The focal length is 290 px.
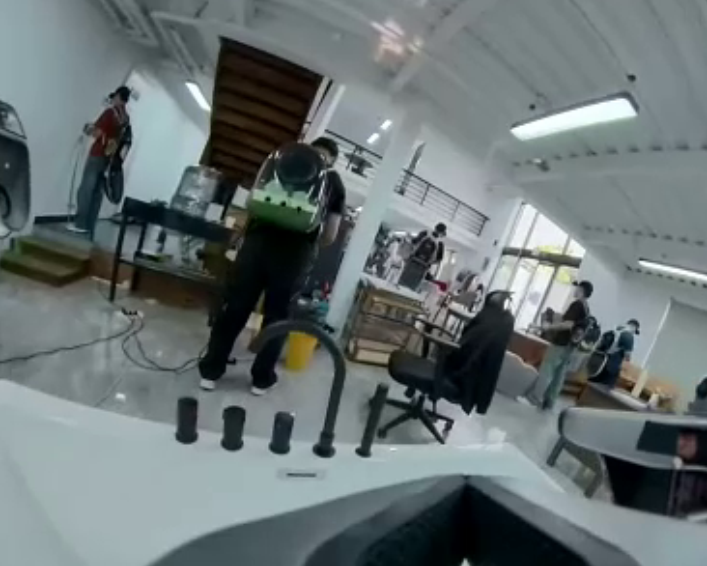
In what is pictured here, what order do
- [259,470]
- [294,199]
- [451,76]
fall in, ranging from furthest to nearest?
[451,76] → [294,199] → [259,470]

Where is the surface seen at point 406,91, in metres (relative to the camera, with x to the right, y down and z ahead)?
(0.393, -1.855, 2.638)

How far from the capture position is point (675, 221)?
1.870m

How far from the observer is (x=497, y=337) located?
4.574 ft

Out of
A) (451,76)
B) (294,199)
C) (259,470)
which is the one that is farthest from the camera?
(451,76)

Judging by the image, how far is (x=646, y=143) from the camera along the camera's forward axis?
1.438 metres

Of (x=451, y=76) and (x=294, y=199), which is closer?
(x=294, y=199)

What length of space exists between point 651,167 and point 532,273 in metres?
2.415

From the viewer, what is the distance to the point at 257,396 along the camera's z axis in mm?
1609

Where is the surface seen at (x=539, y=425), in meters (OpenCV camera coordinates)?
(1.590, 1.262, 1.991)

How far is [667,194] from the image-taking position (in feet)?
5.504

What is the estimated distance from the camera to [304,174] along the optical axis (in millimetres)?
1266

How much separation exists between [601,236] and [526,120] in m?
2.424

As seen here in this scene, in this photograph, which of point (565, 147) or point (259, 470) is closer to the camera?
point (259, 470)

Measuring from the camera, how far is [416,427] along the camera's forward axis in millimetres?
1616

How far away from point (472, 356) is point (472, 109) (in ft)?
7.769

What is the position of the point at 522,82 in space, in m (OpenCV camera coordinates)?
(1.122, -1.595, 1.791)

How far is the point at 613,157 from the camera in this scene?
5.849ft

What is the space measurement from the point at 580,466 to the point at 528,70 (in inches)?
116.23

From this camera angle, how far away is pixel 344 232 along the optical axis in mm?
3177

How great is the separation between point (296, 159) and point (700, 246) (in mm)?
4046

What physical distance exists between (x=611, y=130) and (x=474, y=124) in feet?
4.532

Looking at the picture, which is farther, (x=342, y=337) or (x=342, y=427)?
(x=342, y=337)
